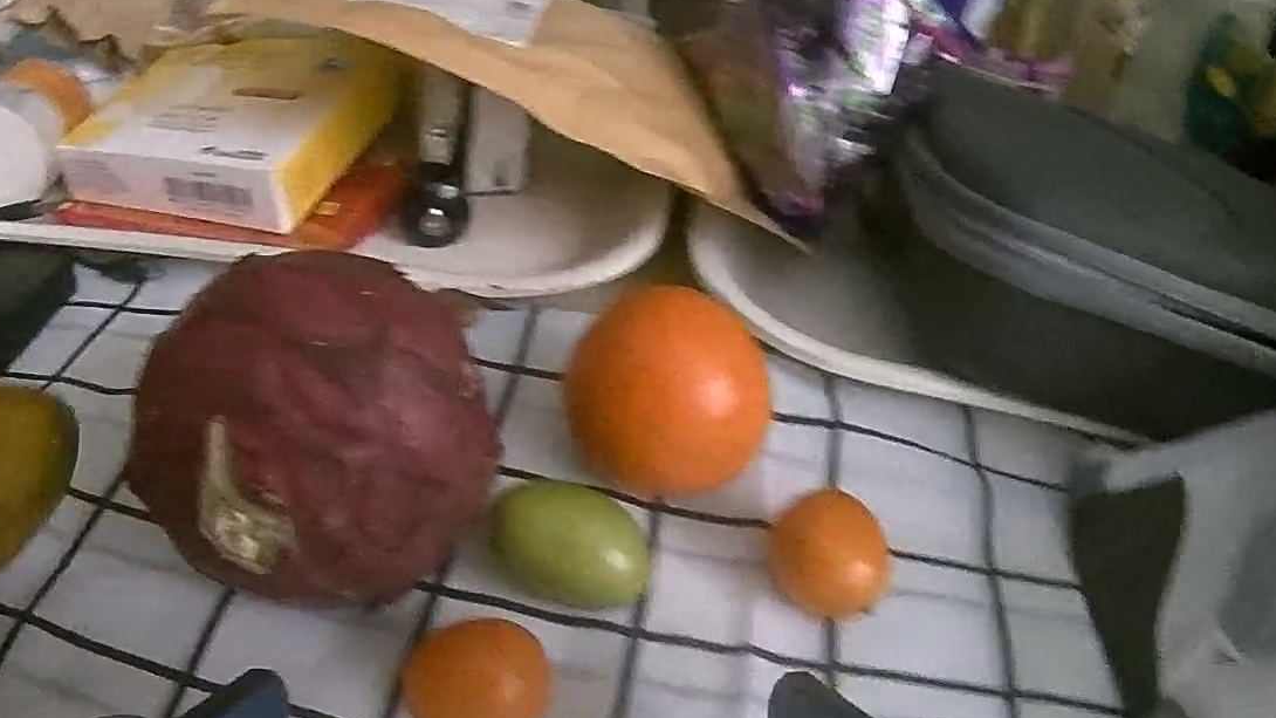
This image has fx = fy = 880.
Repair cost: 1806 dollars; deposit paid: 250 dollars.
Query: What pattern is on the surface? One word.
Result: Grid
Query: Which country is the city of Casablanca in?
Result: Casablanca is in Morocco.
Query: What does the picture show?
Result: A red cabbage and several orange and green fruits sit on a white surface with a black grid pattern, with trays of packages and a dark case behind them.
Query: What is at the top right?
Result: A dark grey zippered case
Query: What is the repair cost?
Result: 1806 dollars
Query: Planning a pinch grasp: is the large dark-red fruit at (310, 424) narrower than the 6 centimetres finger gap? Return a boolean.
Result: False
